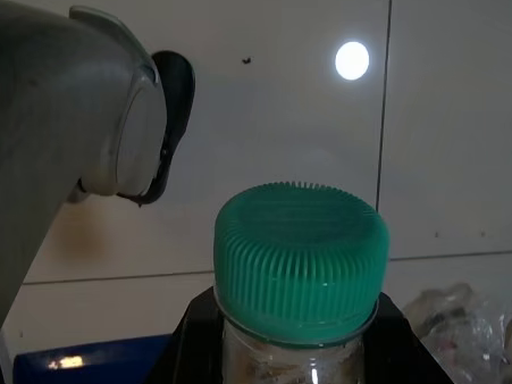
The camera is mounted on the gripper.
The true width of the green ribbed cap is 0.027 m.
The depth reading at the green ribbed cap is 0.066 m.
